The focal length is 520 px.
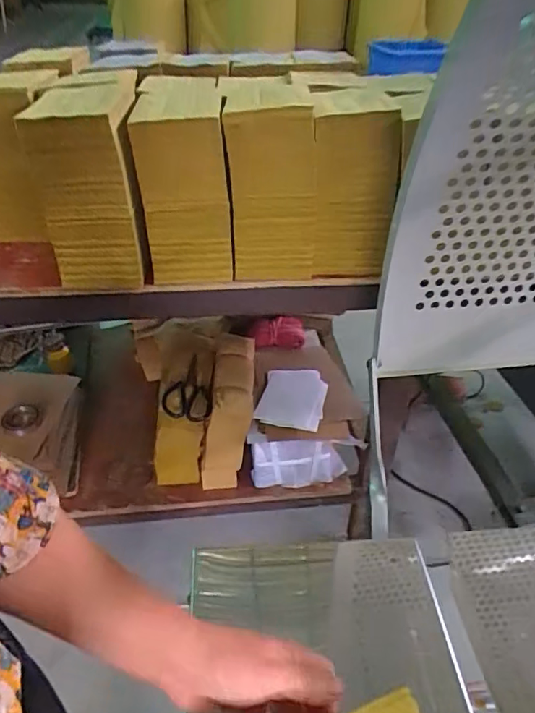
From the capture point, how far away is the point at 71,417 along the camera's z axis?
1.172 m

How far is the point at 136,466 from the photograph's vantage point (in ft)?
3.713

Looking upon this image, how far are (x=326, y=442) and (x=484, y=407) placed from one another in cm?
102.3

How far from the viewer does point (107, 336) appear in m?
1.414

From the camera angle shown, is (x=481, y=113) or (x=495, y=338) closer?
(x=481, y=113)

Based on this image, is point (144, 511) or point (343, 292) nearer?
point (343, 292)

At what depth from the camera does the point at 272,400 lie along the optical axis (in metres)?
1.012

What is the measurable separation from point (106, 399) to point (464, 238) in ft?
3.236

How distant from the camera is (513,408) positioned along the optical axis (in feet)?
5.821

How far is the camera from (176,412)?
991 mm

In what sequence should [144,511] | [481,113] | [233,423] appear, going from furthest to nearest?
[144,511] > [233,423] > [481,113]

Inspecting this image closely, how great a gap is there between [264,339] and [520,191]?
2.224 ft

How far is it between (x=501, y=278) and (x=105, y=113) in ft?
1.700

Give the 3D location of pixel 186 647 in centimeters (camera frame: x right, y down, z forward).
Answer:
(-5.8, 20.9, 37.1)

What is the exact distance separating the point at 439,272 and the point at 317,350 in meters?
0.551

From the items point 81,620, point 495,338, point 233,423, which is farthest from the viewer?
point 233,423

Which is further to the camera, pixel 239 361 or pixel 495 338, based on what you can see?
pixel 239 361

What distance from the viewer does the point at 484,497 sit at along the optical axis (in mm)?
1429

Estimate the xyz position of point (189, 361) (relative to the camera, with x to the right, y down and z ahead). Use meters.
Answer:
(-0.171, 0.012, 1.129)

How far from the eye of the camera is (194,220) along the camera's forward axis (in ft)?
2.254

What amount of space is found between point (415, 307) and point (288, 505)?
61.0cm

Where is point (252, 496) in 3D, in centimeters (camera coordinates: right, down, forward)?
(-3.0, 28.7, 106.2)

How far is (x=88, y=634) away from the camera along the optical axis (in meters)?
0.365
